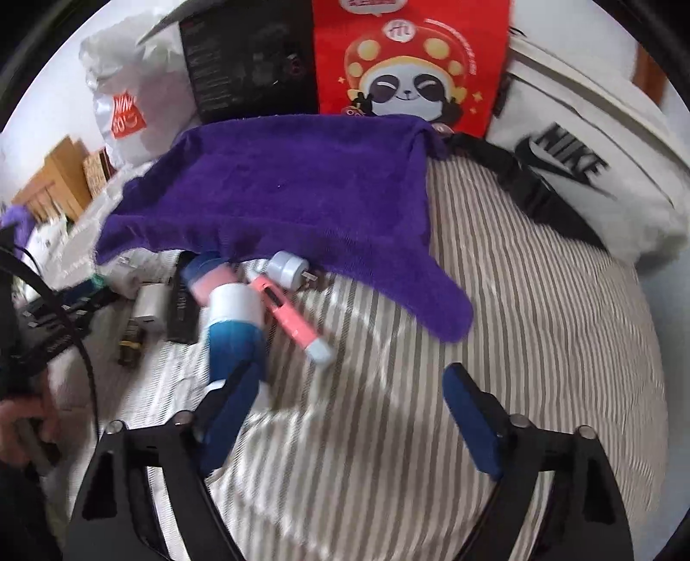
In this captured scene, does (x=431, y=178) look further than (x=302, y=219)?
Yes

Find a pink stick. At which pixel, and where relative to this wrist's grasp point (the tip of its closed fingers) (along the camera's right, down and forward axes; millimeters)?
[289, 319], offset (-39, -21, 29)

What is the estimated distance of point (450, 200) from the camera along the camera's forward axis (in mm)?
240

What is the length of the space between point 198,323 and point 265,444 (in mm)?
100

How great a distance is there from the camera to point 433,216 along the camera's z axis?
22.6cm

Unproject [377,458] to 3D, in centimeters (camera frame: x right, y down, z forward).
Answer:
(1.5, 9.2, 12.8)

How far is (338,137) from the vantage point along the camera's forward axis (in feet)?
0.924

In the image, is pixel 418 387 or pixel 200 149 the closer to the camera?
pixel 418 387

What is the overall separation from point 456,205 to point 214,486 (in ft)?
0.988

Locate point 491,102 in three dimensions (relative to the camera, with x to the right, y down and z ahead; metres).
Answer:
(0.179, -0.241, 0.235)

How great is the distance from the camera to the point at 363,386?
0.150 meters

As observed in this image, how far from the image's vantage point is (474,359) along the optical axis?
0.512ft

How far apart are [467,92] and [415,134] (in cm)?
10.5

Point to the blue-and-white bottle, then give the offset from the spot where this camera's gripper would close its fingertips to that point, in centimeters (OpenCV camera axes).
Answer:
(234,319), offset (-6.6, -2.2, 1.0)

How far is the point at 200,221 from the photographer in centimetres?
17.6

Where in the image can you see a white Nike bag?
(582, 163)

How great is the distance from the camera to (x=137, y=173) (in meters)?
0.320

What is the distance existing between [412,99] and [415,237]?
230 mm

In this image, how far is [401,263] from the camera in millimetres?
160

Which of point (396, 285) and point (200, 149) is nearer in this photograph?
point (396, 285)
